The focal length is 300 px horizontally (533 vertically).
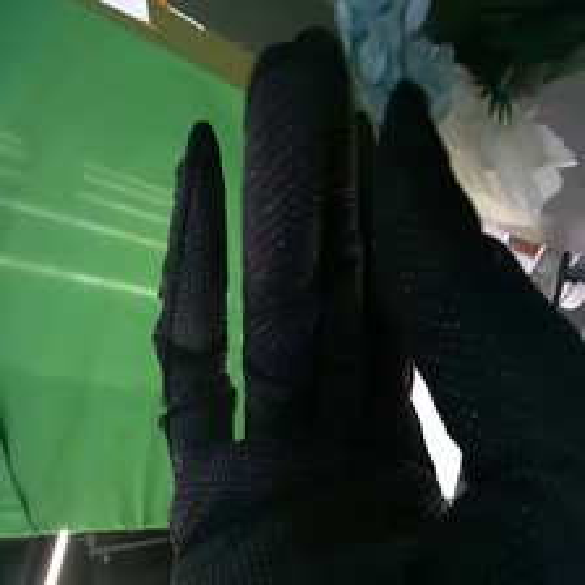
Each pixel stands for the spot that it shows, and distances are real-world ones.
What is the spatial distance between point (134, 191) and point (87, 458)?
65.0 centimetres

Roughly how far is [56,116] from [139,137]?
0.801 feet

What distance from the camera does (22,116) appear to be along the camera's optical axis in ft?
3.035

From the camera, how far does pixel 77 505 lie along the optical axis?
1.207m

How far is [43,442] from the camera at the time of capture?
3.660ft

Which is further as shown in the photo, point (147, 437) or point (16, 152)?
point (147, 437)

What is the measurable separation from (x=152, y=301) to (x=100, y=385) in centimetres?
27.5

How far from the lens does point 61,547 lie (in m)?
2.020

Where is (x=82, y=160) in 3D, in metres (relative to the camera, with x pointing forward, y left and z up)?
(1.005, 0.732, 0.251)

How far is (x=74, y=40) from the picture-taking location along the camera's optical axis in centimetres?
94.3

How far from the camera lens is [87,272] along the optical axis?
1.070 m

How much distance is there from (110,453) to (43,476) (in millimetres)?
228

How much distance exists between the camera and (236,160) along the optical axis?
1183 millimetres

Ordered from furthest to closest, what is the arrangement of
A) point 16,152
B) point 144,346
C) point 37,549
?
point 37,549, point 144,346, point 16,152

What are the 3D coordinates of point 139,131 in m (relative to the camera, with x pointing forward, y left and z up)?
(1.051, 0.558, 0.320)

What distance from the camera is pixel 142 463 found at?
128.4 cm

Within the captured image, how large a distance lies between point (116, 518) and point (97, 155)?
2.874 ft

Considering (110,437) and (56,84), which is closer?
(56,84)

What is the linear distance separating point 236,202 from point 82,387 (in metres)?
0.722

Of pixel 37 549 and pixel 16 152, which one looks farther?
pixel 37 549

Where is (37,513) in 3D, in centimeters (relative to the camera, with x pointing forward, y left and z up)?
(115.2, 101.2, -49.3)

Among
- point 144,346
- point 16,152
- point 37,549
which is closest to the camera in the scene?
point 16,152

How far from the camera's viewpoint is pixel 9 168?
3.066ft
